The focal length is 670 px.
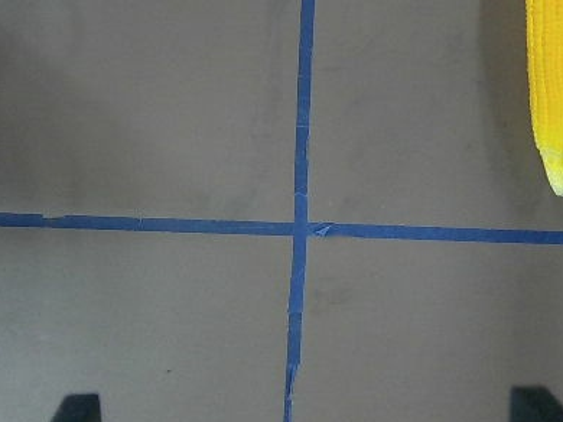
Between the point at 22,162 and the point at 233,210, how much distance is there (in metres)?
0.158

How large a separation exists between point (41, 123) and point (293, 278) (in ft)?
0.714

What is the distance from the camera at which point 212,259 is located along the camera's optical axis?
498mm

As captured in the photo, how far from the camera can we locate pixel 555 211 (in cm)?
51.3

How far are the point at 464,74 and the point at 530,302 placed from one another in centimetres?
17.8

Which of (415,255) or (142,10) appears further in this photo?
(415,255)

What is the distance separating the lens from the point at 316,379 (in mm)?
513

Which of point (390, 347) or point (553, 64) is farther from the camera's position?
point (390, 347)

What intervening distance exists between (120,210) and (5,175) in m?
0.088

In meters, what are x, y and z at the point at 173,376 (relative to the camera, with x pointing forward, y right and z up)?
(0.506, -0.080, -0.123)

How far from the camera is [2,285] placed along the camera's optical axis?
490 mm

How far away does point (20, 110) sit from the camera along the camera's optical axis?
1.564 ft

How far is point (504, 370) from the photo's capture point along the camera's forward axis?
20.58 inches

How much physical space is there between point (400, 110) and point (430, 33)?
0.198 feet

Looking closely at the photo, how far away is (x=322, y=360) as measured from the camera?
512 mm

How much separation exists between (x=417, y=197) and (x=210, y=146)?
159 mm

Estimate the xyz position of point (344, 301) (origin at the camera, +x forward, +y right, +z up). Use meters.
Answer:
(0.509, 0.046, -0.067)

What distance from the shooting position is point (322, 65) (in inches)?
19.24

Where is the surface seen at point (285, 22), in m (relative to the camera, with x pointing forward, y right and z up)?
(0.483, 0.003, 0.138)

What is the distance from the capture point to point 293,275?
50.4 cm
